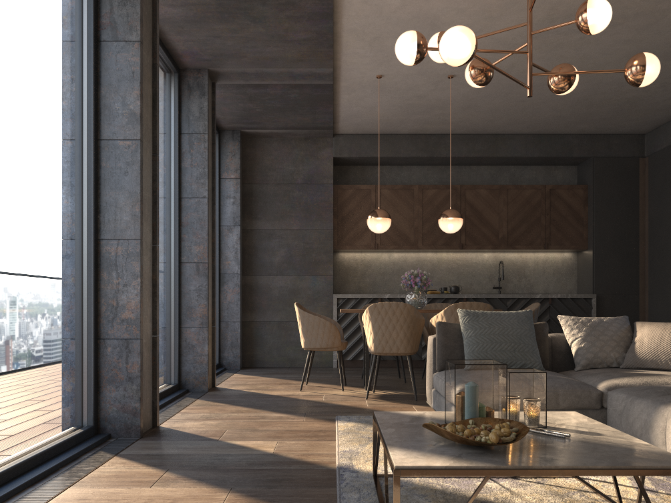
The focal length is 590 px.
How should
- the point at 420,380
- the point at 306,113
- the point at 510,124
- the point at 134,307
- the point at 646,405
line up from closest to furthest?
the point at 646,405, the point at 134,307, the point at 420,380, the point at 306,113, the point at 510,124

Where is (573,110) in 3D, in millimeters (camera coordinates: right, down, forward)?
(2736, -1615, 6979)

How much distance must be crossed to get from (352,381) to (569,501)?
400 cm

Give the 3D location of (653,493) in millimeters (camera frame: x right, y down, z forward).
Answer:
(1319, 1004, 2369)

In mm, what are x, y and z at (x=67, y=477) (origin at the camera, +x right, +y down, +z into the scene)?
(-1248, 1047, 2650)

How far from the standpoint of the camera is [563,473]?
1717 mm

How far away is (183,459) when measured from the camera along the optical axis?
9.76ft

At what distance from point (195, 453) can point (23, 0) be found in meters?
2.39

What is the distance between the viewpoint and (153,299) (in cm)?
387

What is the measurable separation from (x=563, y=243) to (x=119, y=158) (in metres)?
6.12

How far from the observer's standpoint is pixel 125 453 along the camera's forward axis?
310cm

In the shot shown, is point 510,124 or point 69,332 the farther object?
point 510,124

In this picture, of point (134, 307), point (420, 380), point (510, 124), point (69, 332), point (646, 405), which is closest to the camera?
point (646, 405)

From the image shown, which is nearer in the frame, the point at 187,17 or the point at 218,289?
the point at 187,17

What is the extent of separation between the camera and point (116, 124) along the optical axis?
364 centimetres

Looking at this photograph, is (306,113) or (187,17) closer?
(187,17)

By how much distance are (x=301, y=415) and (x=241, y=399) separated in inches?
35.3

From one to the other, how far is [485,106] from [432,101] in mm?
631

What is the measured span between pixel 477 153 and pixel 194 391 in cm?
478

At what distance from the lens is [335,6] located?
15.2 ft

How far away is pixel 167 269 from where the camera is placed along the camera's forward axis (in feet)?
17.0

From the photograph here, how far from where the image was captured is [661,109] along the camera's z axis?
6934 millimetres

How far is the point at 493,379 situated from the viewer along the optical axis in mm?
2200
